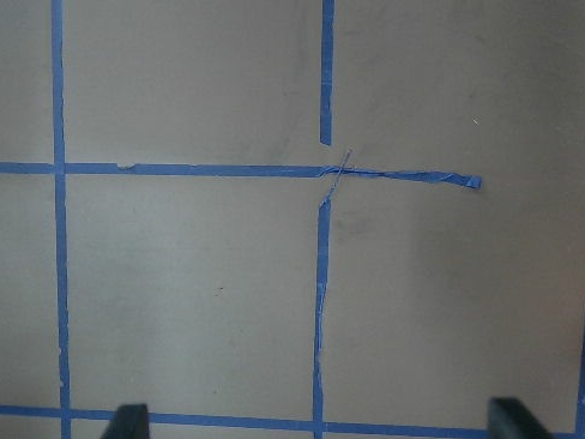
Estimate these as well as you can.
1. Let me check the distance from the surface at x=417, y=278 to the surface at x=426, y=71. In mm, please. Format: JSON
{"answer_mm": 183}
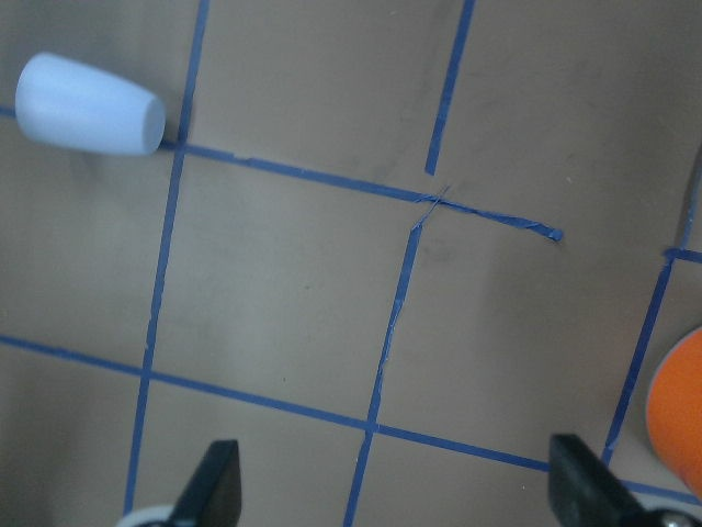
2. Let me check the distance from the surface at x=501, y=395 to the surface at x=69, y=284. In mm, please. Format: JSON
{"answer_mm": 462}
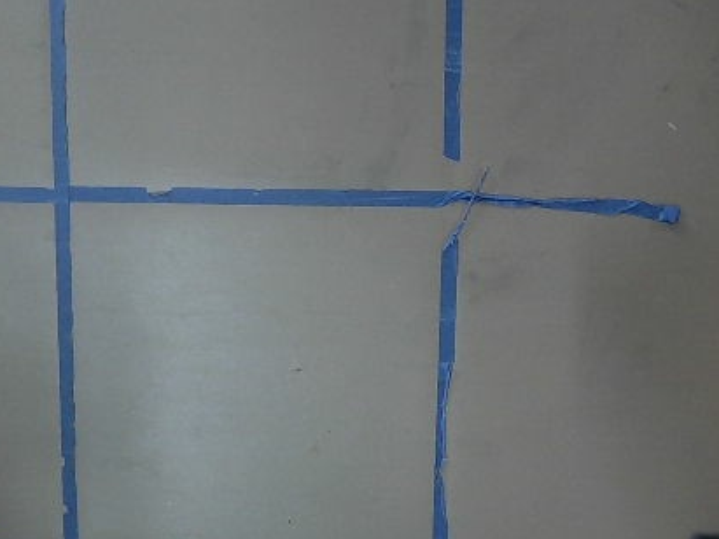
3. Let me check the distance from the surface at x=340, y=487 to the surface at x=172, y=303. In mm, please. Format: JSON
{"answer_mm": 159}
